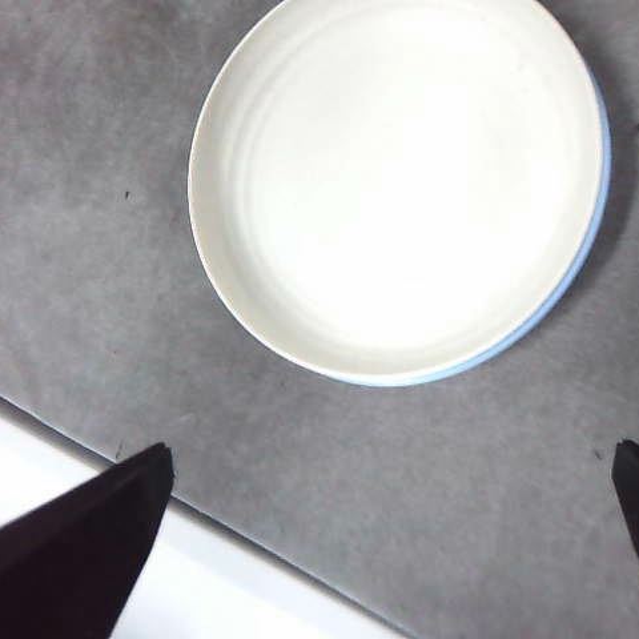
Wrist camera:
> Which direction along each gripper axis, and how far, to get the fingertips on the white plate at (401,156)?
0.4 cm to the right; 3.8 cm up; 21.4 cm forward
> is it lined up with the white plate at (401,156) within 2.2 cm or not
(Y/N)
N
